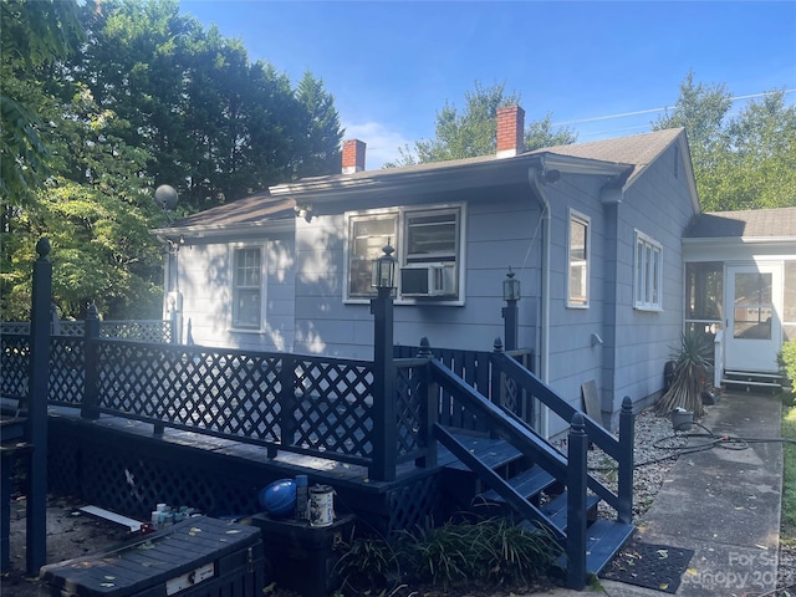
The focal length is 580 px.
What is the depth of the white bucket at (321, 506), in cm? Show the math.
Endpoints: (321, 485), (321, 527)
Physical span ≈ 27.0 cm
Span in pixels = 527 - 485 = 42 px
Distance from the camera = focal length · physical span / span in pixels = 580 · 27.0 / 42 = 372.9 cm
